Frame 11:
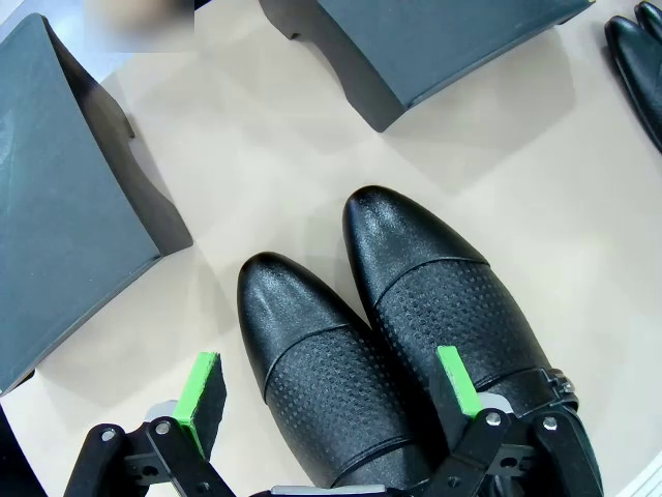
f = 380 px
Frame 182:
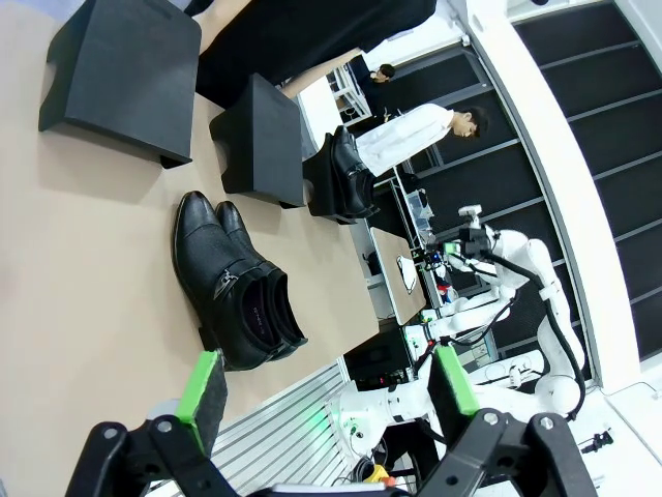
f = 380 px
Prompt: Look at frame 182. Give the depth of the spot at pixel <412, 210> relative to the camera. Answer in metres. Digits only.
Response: 4.270

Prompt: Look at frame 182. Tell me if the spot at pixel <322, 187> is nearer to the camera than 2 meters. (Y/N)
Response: Y

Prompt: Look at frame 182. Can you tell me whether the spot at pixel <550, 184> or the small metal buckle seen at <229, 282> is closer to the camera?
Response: small metal buckle seen at <229, 282>

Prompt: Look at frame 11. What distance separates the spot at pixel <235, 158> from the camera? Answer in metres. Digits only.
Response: 0.278

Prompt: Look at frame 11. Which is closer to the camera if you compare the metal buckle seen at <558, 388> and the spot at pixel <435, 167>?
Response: metal buckle seen at <558, 388>

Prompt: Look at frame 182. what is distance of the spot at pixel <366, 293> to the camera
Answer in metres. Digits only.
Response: 1.266

